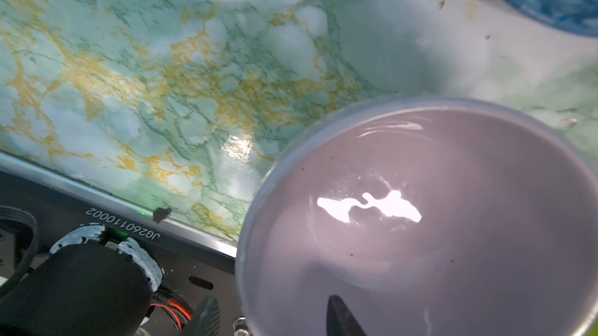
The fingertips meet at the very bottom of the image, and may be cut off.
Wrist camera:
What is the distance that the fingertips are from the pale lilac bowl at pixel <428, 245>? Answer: 91 mm.
